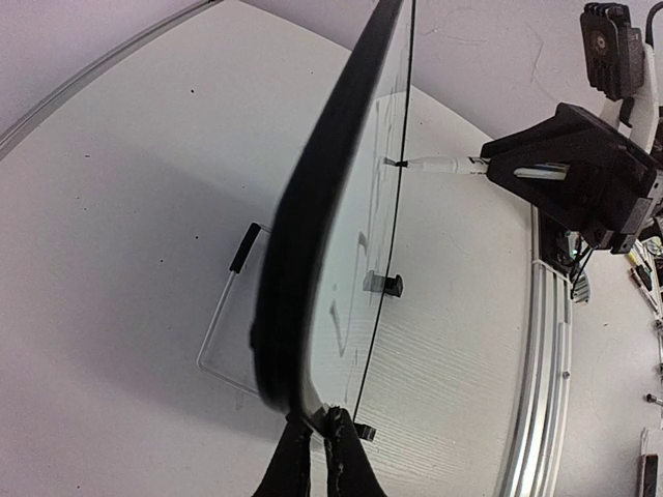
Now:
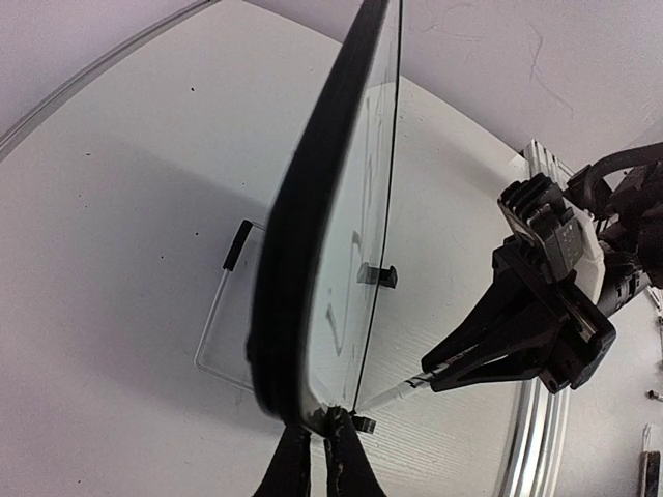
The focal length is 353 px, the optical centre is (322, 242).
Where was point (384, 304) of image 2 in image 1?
[389, 312]
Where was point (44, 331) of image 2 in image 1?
[42, 335]
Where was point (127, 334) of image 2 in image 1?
[127, 339]
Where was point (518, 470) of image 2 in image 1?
[517, 474]
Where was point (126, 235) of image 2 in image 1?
[126, 238]
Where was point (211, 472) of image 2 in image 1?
[212, 478]
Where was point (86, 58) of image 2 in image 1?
[85, 58]
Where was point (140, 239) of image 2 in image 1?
[139, 243]
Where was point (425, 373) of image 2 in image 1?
moved
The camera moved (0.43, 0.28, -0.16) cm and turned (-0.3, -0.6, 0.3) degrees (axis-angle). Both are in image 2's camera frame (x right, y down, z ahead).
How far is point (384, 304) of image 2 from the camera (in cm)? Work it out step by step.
In image 1: (389, 312)
Lens distortion: small
With the camera's turn undone = (389, 312) rotated by (0.3, 0.6, -0.3) degrees = (393, 310)
Shift in x = 393 - 384 = 9 px, too small to triangulate
Depth by eye ≈ 37.1 cm
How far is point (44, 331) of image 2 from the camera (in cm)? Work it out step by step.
In image 1: (42, 335)
Lens distortion: too large to triangulate
Depth by eye ≈ 24.5 cm
